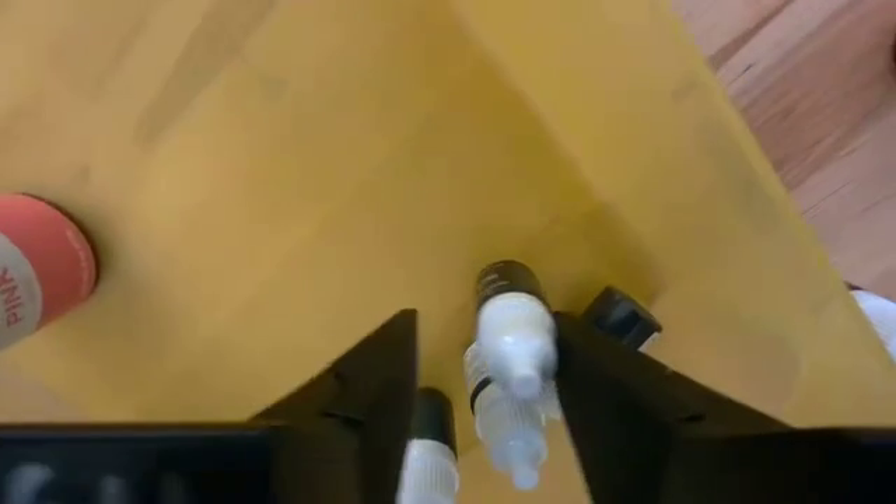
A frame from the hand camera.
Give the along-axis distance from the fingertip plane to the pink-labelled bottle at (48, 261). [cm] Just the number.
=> 0.5
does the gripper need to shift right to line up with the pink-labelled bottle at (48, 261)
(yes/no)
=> no
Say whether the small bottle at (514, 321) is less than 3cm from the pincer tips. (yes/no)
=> yes
